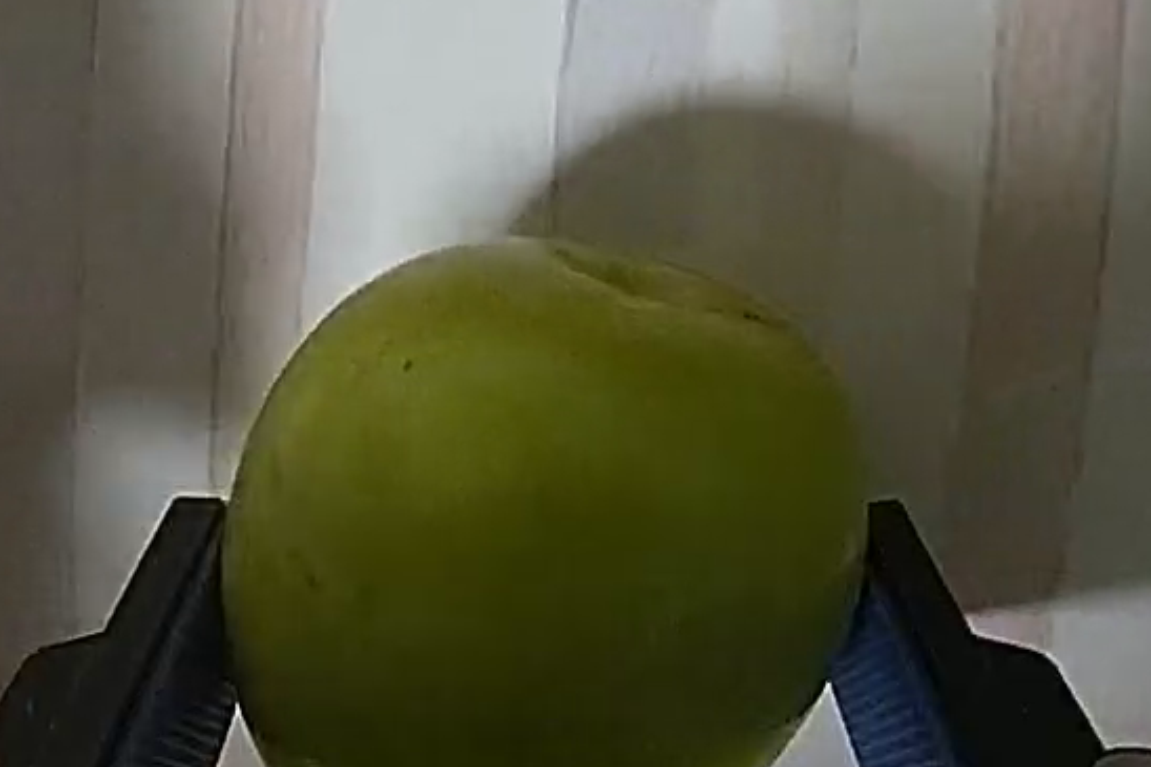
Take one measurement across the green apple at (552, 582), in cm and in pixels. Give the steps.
True size: about 4.8 cm
Opposite edges: (229, 518), (838, 640)
Apparent size = sqrt((838 - 229)^2 + (640 - 518)^2) = 621 px
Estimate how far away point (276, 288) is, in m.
0.14
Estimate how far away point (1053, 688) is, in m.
0.08
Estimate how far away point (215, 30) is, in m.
0.15
